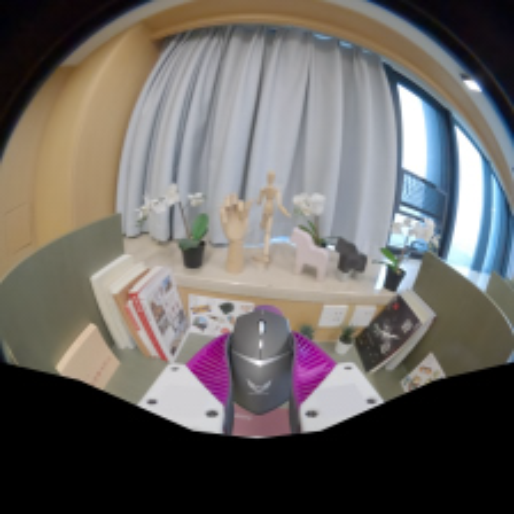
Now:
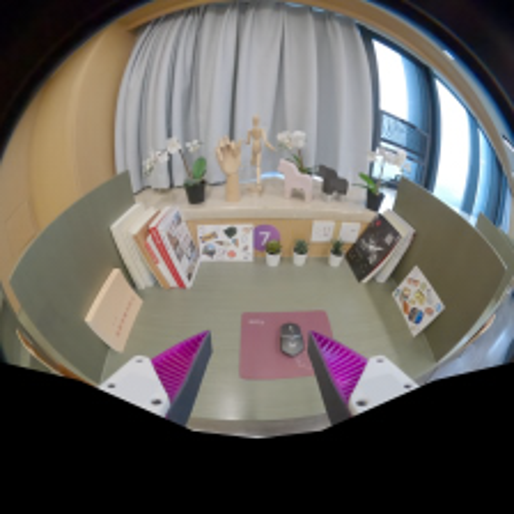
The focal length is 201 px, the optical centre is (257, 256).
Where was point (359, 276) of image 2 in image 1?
[367, 365]
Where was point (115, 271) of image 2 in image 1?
[92, 327]
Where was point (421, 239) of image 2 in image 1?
[440, 324]
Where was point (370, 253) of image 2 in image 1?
[383, 341]
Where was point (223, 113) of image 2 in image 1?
[236, 164]
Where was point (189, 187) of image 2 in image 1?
[184, 249]
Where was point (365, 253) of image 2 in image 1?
[378, 340]
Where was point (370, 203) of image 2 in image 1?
[389, 282]
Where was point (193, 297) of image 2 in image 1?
hidden
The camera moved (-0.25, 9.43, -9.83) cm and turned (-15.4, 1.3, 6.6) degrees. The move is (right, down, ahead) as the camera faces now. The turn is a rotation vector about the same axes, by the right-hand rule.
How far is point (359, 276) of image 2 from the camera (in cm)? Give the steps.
Match in image 1: (367, 365)
Lens distortion: too large to triangulate
Depth by eye ≈ 70.5 cm
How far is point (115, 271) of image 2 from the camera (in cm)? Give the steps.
Match in image 1: (92, 327)
Lens distortion: too large to triangulate
Depth by eye ≈ 51.2 cm
